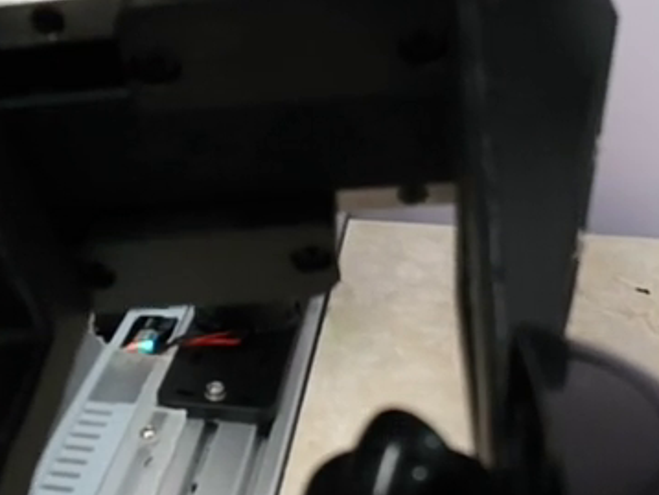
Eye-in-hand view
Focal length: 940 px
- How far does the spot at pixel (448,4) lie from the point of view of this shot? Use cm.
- The spot at pixel (448,4) sits about 13cm away.
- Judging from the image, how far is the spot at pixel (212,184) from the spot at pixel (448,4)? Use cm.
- Best guess: 6cm.
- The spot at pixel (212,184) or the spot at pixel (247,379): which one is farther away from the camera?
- The spot at pixel (247,379) is deeper.
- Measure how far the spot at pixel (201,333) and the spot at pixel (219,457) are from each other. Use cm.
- Straight line: 10cm.
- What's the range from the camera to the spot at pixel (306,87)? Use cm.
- About 14cm from the camera.
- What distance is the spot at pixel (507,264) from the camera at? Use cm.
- It's about 11cm away.
